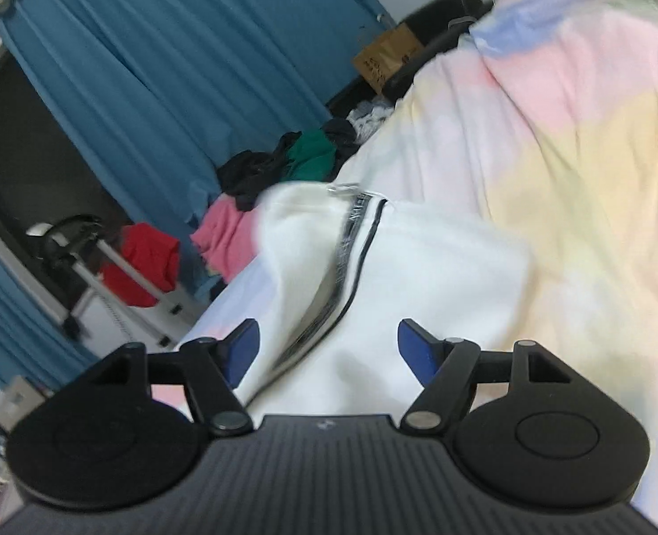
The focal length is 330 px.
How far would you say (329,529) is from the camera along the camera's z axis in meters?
0.036

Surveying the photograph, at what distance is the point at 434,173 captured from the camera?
322 mm

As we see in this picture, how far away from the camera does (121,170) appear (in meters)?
1.301

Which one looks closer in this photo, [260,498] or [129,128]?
[260,498]

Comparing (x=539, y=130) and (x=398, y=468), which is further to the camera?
(x=539, y=130)

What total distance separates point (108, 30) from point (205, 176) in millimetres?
1050

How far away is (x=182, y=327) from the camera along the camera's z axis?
3.834ft

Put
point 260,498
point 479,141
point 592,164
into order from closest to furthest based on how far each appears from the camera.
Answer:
point 260,498, point 592,164, point 479,141

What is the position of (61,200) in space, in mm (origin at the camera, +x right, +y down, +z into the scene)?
(-1427, -342, 1310)

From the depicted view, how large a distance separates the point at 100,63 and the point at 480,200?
1.840 metres

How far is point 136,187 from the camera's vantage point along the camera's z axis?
4.394 feet

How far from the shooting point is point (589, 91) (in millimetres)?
227

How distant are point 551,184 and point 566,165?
2.5cm

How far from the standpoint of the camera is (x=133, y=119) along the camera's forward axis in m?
1.263

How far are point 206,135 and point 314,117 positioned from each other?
0.545 m

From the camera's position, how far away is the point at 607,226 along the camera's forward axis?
16.2 cm

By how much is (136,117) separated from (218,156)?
1.541 ft

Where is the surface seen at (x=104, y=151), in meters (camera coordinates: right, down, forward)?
(-1.085, -0.548, 1.255)

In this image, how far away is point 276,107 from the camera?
4.872 feet

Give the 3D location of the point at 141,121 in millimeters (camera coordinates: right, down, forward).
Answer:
(-892, -681, 1279)

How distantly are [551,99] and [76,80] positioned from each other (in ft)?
6.243

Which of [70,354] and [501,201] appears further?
[70,354]

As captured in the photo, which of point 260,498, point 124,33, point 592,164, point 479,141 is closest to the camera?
point 260,498
